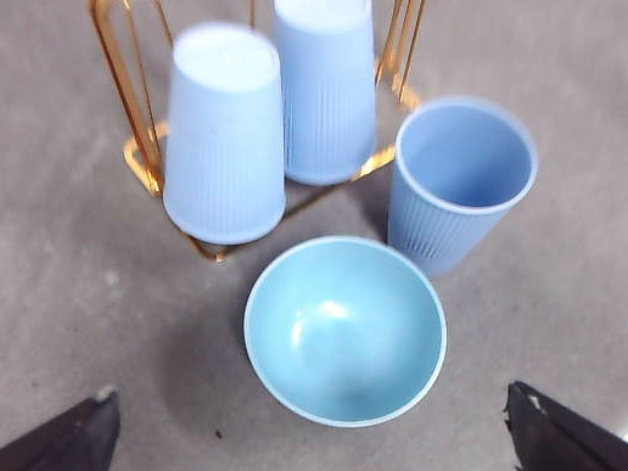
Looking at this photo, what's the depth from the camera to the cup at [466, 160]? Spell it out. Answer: thirty-eight centimetres
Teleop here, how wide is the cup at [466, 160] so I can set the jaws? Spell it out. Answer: eleven centimetres
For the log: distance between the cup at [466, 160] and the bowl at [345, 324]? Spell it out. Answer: fourteen centimetres
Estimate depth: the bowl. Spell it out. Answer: thirty-eight centimetres
